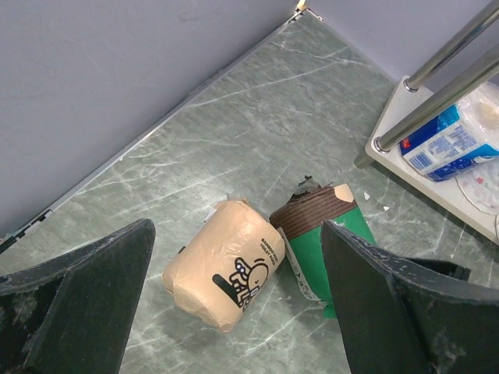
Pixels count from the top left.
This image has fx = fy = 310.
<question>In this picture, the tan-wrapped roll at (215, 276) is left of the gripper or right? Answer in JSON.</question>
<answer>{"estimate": "left"}</answer>
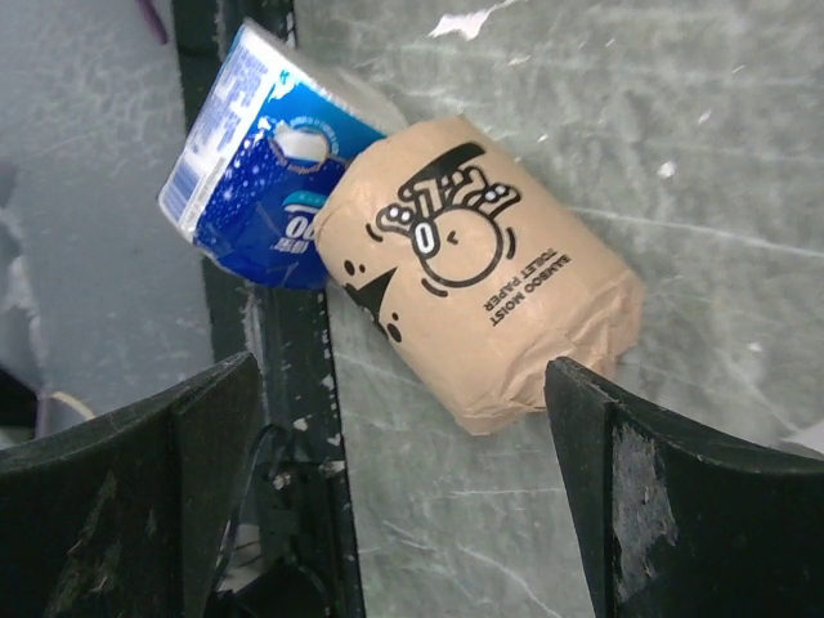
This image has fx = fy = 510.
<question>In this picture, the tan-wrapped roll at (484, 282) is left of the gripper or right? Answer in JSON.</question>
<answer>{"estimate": "right"}</answer>
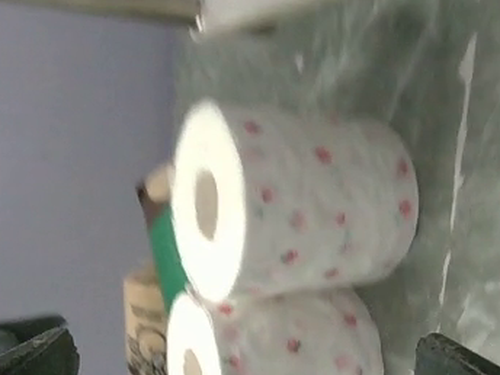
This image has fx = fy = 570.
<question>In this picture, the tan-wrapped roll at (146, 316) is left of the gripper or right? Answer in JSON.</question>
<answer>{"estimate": "left"}</answer>
